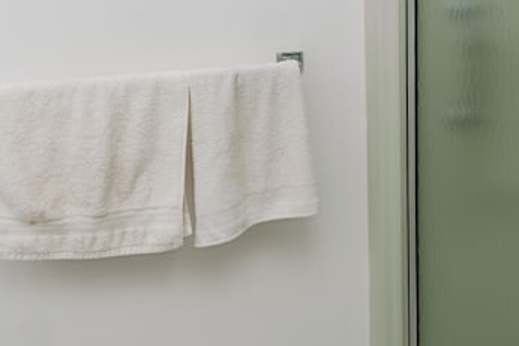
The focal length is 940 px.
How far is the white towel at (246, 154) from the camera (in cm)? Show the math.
Edges: (231, 70), (230, 242)
Real span ≈ 32.5 cm
Apparent span = √((231 - 230)² + (242 - 70)²) = 172 px
Distance = focal length · real span / apparent span = 940 · 32.5 / 172 = 177.6 cm
